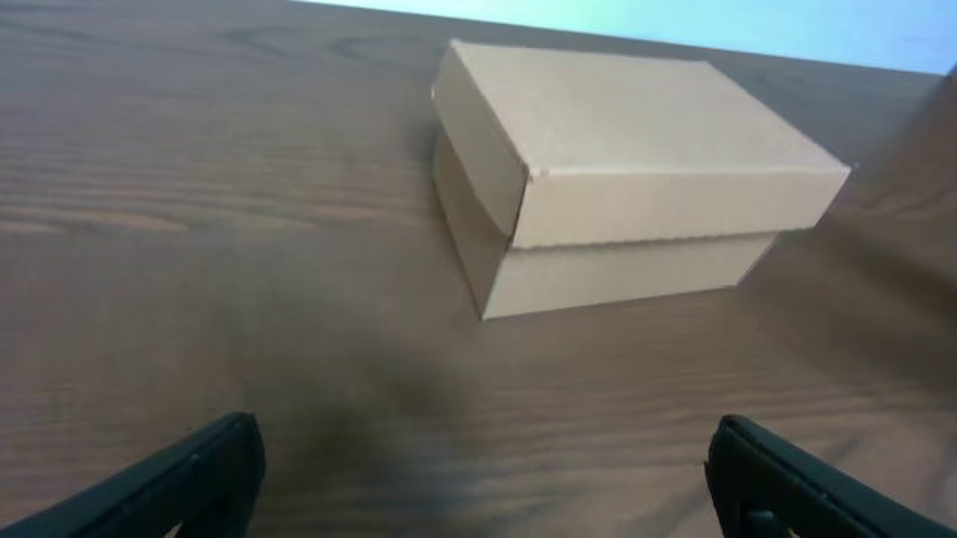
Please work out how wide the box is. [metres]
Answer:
0.154 metres
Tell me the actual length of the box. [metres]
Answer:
0.242 metres
